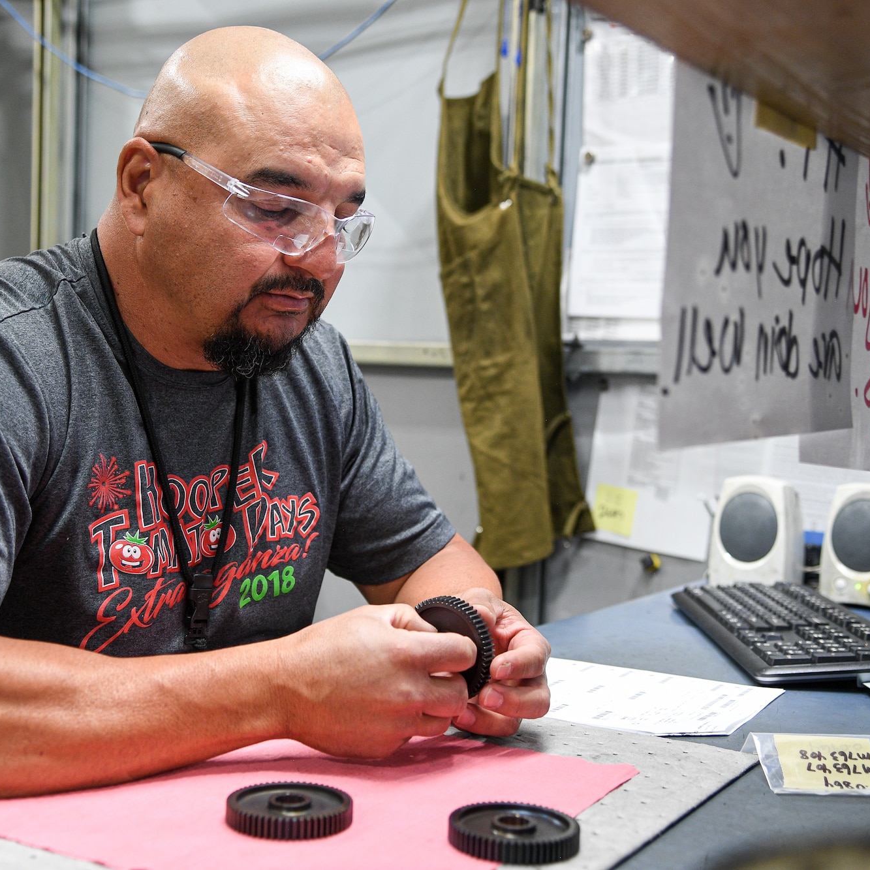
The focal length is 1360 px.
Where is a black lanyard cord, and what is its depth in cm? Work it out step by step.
Position in the image: (163, 480)
Opposite edges: (96, 233), (202, 648)
Span in the image = √((202 - 96)² + (648 - 233)²) = 428 px
Real span ≈ 38.4 cm
Distance from the camera = focal length × real span / span in the image = 1360 × 38.4 / 428 = 122.0 cm
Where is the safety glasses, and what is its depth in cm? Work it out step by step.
Position in the image: (280, 213)
Opposite edges: (147, 143), (361, 247)
Span in the image = √((361 - 147)² + (247 - 143)²) = 238 px
Real span ≈ 21.6 cm
Distance from the camera = focal length × real span / span in the image = 1360 × 21.6 / 238 = 123.4 cm
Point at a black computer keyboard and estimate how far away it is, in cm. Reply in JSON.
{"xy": [799, 635], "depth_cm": 136.2}
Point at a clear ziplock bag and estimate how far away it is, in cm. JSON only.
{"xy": [838, 763], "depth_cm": 102.2}
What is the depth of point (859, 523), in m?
1.69
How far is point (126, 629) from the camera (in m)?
1.19
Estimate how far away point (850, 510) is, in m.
1.71
